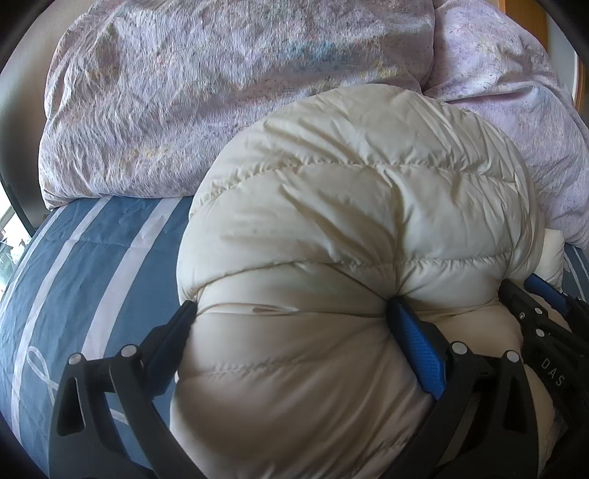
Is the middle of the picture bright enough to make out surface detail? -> Yes, the middle is well lit and fairly sharp, so creases and seams show clearly.
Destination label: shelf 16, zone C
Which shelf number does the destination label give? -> Shelf 16
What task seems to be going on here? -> Handling or folding a puffy garment
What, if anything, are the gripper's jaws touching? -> The jaws are pressed into a shiny cream quilted puffer item.
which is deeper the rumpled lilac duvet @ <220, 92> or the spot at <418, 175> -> In this photo, of the rumpled lilac duvet @ <220, 92> and the spot at <418, 175>, the more distant one is the rumpled lilac duvet @ <220, 92>.
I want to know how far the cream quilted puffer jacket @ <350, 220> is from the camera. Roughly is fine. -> The cream quilted puffer jacket @ <350, 220> is at a depth of 0.08 m.
